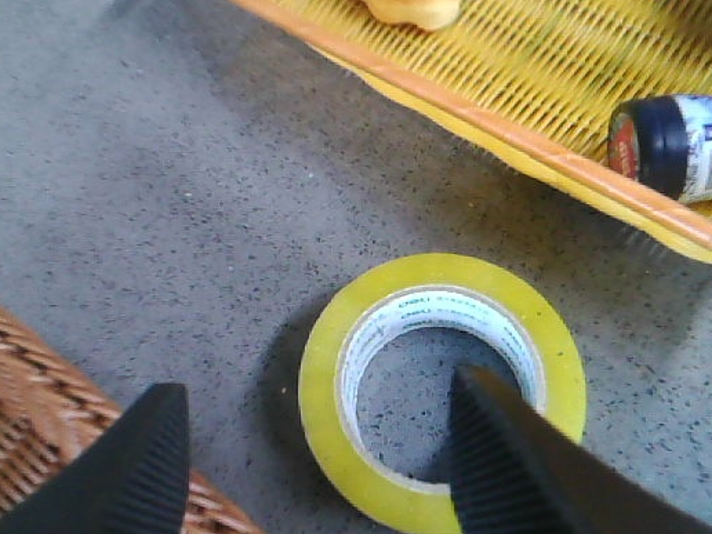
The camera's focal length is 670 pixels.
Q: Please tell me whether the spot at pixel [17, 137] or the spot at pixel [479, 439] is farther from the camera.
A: The spot at pixel [17, 137]
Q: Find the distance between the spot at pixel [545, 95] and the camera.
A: 36.9 cm
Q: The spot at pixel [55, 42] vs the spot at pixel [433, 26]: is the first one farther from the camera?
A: Yes
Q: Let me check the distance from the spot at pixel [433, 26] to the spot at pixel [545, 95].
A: 7.9 cm
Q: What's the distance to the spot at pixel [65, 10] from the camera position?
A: 47.4 cm
